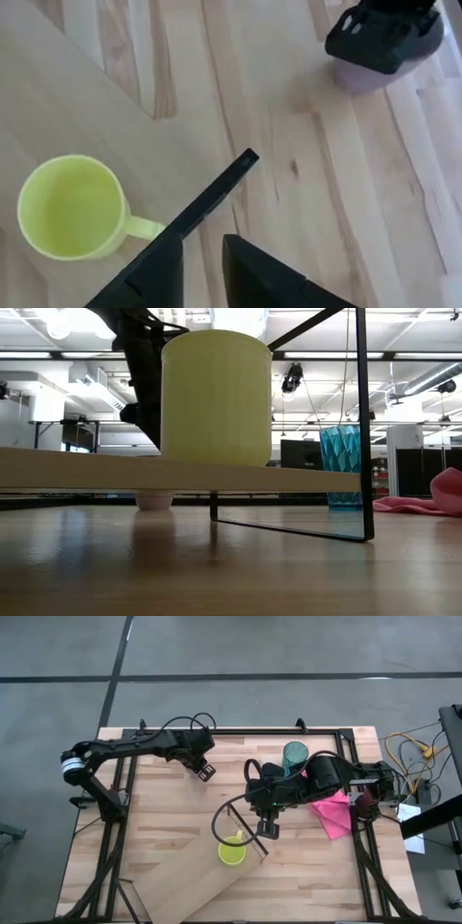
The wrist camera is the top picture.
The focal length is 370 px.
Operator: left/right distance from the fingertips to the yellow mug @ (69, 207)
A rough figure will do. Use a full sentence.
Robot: The TCP must translate sideways to align with the yellow mug @ (69, 207), by 121 mm left.
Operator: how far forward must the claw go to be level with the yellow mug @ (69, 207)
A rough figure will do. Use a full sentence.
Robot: Projected onto the approach axis, the distance from the fingertips to the yellow mug @ (69, 207) comes to 242 mm.
